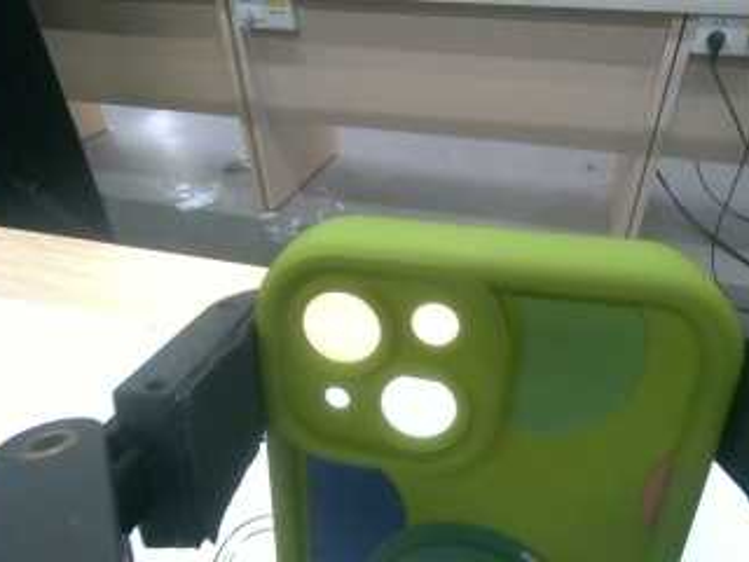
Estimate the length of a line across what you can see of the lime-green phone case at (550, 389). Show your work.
Actual size ≈ 8.0 cm
Edge pixels: (263, 389), (733, 389)
Apparent size = 733 - 263 = 470 px
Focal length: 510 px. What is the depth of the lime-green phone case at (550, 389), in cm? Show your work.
Depth = focal length × actual size / apparent size = 510 × 8.0 / 470 = 8.7 cm
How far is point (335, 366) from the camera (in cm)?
8.9
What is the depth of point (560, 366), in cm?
8.4
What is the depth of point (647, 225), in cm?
170.7
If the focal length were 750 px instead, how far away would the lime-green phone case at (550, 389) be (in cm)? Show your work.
Depth = focal length × actual size / apparent size = 750 × 8.0 / 470 = 12.8 cm
